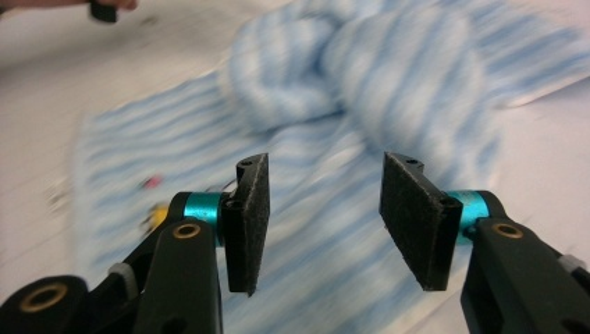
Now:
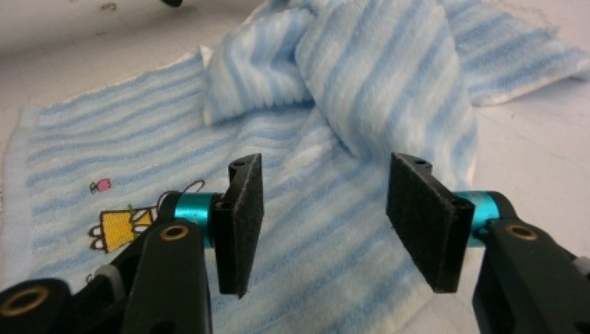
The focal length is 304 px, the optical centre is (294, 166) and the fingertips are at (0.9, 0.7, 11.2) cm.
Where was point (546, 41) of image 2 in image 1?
[568, 41]
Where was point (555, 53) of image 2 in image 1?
[579, 53]
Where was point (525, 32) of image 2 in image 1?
[547, 34]
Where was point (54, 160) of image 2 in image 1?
[110, 160]
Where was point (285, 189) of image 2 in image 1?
[316, 190]
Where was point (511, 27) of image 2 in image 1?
[534, 28]
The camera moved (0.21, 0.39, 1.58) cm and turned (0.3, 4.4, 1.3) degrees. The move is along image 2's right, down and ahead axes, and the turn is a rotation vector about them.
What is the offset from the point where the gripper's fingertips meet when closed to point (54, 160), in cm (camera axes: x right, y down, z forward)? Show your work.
Match in image 1: (110, 160)
Lens distortion: small
Corrected for the turn = (110, 160) rotated by (-0.3, -4.4, -1.3) degrees = (76, 166)
Parallax in x = 76 - 54 = 22 px
Pixels from centre = 76 - 294 = -218 px
Depth = (focal length · move right - pixels from centre · move ahead) / parallax = (304 · 0.21 - (-218) · 1.58) / 22 = (63.84 - (-344.44)) / 22 = 408.28 / 22 = 18.6 cm
Right of the camera ≈ -14.9 cm
Down from the camera ≈ -0.4 cm
Offset = (right, down, depth) - fingertips = (-14.9, -0.4, 18.6) - (0.9, 0.7, 11.2) = (-15.8, -1.1, 7.4) cm
If I closed now, would that point be between the fingertips? no
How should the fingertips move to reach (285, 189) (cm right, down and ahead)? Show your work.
Match in image 1: (316, 190)
Lens distortion: small
Corrected for the turn = (316, 190) rotated by (-0.3, -4.4, -1.3) degrees = (293, 191)
Parallax in x = 293 - 285 = 8 px, too small to triangulate
Estimated depth ≈ 15.9 cm
Right of the camera = (x - centre x) · depth / focal length = (285 - 294) · 15.9 / 304 = -0.5 cm
Down from the camera = (y - centre y) · depth / focal length = (189 - 166) · 15.9 / 304 = 1.2 cm
Offset = (right, down, depth) - fingertips = (-0.5, 1.2, 15.9) - (0.9, 0.7, 11.2) = (-1.4, 0.5, 4.7) cm
If I closed now, would that point be between the fingertips? no
